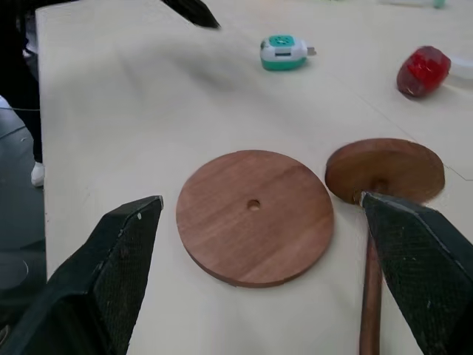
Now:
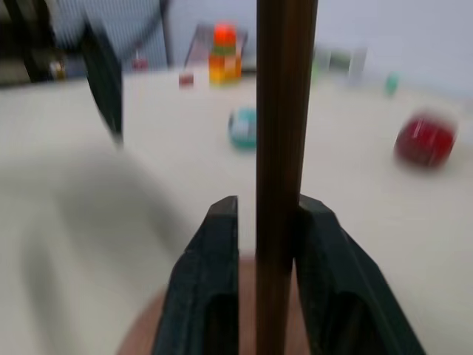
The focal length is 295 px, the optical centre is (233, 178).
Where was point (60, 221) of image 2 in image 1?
[140, 119]
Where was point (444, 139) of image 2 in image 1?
[436, 72]
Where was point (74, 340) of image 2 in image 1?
[158, 182]
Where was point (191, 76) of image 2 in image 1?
out of view
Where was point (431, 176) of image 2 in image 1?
[416, 104]
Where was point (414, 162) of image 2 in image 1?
[407, 91]
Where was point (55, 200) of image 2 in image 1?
[134, 104]
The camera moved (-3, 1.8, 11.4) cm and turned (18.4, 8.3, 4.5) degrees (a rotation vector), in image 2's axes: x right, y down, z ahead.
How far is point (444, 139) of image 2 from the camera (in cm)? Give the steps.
Same point in image 1: (436, 72)
Lens distortion: small
Without the rotation = (436, 72) rotated by (-18.4, -8.3, -4.5) degrees = (364, 163)
Parallax in x = 364 − 444 = -80 px
Pixels from centre = 364 − 233 = 131 px
Depth = (focal length × move right − pixels from centre × move ahead) / parallax = (295 × (-3) − 131 × 11.4) / (-80) = (-885 − 1493.4) / (-80) = -2378.4 / (-80) = 29.7 cm
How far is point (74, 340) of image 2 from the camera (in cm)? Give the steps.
Same point in image 1: (158, 182)
Lens distortion: small
Without the rotation = (158, 182) rotated by (-18.4, -8.3, -4.5) degrees = (108, 292)
Parallax in y = 292 − 340 = -48 px
Pixels from centre = 292 − 178 = 114 px
Depth = (focal length × move down − pixels from centre × move ahead) / parallax = (295 × 1.8 − 114 × 11.4) / (-48) = (531 − 1299.6) / (-48) = -768.6 / (-48) = 16.0 cm
